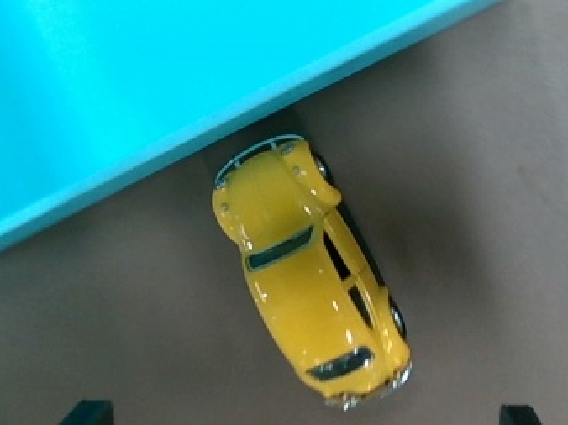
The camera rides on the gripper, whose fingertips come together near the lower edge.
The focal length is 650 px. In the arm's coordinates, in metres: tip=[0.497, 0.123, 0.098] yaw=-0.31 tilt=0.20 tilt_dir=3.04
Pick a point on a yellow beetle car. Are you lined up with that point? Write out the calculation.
Yellow beetle car: pixel (320, 294)
Spot straight below the gripper: (361, 313)
Offset right in the picture ~ -0.014 m
Offset up in the picture ~ 0.008 m
Picture right, in the arm's axes = (cos(yaw), sin(yaw)) = (cos(-0.31), sin(-0.31)) = (0.952, -0.305)
Picture up, in the arm's axes = (-sin(yaw), cos(yaw)) = (0.305, 0.952)
Move = offset right * picture right + offset up * picture up = -0.014 * (0.952, -0.305) + 0.008 * (0.305, 0.952) = (-0.011, 0.012) m
Target = tip + move = (0.497, 0.123) + (-0.011, 0.012) = (0.486, 0.135) m
Distance to move = sqrt((-0.011)**2 + 0.012**2) = 0.016 m
Lined up (within 0.02 m)? 0.016 < 0.02, so yes
